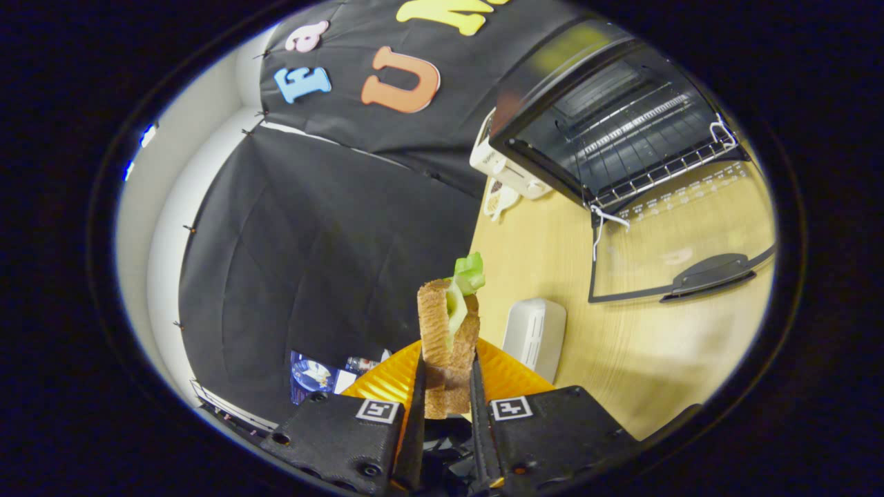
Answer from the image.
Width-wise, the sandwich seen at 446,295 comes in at 1 inch.
